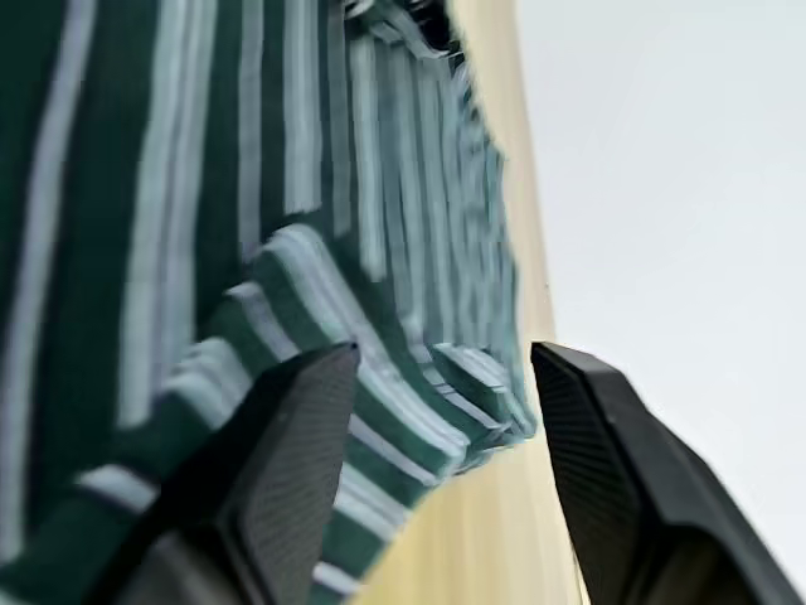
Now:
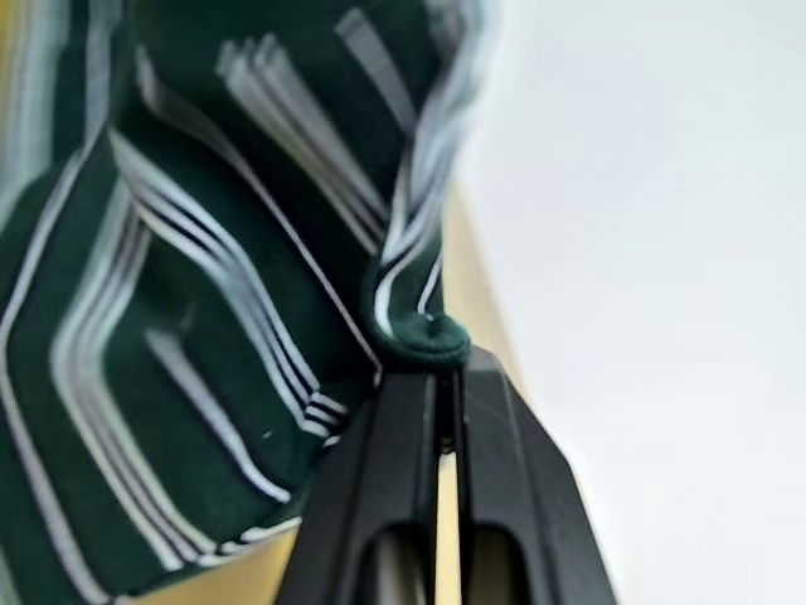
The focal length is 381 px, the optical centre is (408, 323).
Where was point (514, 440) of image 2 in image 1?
on the gripper
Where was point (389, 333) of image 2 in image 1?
moved
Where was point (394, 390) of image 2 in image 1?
on the gripper
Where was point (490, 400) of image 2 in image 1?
on the gripper
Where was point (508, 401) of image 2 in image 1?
on the gripper
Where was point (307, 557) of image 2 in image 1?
on the gripper
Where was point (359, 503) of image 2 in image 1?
on the gripper
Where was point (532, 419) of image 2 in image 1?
on the gripper
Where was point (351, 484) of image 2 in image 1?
on the gripper
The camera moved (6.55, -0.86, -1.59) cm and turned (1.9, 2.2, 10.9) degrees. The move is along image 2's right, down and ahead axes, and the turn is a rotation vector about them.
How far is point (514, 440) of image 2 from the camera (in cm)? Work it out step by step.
Match in image 1: it moves with the camera, so can't triangulate
Depth by eye ≈ 6.3 cm
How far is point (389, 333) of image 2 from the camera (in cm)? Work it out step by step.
Match in image 1: it moved, so can't triangulate
Depth by eye ≈ 7.8 cm
